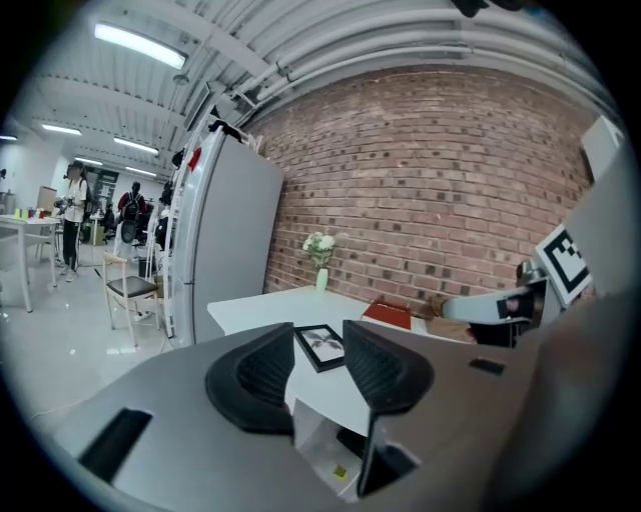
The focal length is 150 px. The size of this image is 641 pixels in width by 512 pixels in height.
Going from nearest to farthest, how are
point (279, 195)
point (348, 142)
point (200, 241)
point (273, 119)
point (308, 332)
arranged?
point (308, 332) < point (200, 241) < point (348, 142) < point (279, 195) < point (273, 119)

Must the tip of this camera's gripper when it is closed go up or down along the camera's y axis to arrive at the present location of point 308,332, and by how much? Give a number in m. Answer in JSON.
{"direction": "down", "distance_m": 0.156}

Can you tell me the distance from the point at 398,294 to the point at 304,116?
155.1 cm

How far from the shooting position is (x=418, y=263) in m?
0.61

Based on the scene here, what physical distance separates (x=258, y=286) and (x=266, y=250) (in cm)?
26.2

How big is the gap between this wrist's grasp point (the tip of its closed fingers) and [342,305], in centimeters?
57.6

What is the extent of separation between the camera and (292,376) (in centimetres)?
22.6

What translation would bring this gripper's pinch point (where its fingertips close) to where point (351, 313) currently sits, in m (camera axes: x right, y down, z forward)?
(0.124, 0.191, 0.457)

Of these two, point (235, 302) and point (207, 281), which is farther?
point (207, 281)

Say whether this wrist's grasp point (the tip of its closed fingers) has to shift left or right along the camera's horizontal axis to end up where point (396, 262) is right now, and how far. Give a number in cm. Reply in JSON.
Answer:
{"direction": "right", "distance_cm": 36.2}

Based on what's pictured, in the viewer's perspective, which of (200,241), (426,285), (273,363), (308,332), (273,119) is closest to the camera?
(273,363)

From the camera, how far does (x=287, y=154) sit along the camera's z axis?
1.12 m

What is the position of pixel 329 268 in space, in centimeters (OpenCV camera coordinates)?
(6.3, 9.4, 85.7)

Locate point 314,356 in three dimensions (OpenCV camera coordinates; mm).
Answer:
(-6, 217, 277)

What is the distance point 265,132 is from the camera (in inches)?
54.07

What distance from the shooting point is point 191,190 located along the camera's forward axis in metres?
0.64

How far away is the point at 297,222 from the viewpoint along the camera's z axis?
100.5 centimetres

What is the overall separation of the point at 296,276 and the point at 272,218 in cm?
43.6

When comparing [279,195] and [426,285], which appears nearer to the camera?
[426,285]

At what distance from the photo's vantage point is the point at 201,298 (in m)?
0.68

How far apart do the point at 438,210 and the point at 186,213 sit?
1.25 metres

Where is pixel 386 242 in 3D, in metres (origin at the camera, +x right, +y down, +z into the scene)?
(0.332, -0.047, 0.698)

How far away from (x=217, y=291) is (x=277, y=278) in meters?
0.42

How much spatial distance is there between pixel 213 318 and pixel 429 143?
1.17 m

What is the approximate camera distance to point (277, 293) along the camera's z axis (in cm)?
64.0

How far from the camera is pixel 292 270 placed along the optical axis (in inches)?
39.36
